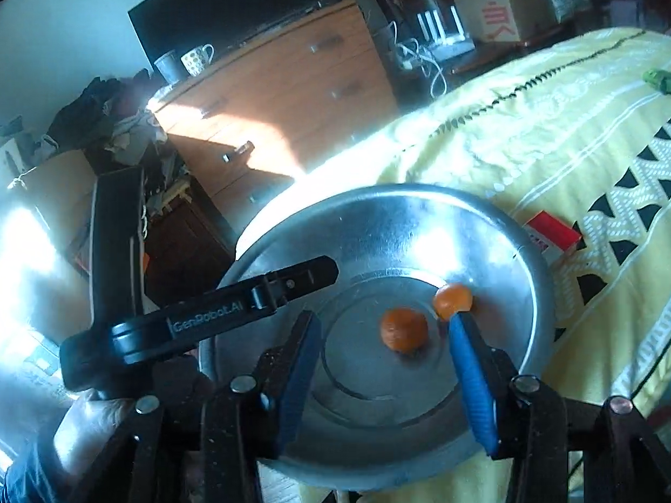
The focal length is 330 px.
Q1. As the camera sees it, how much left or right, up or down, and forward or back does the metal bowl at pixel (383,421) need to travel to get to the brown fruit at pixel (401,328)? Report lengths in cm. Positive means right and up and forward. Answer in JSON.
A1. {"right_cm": 1.5, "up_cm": 7.5, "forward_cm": 2.7}

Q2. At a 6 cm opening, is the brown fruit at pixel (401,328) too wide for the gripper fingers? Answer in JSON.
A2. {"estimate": false}

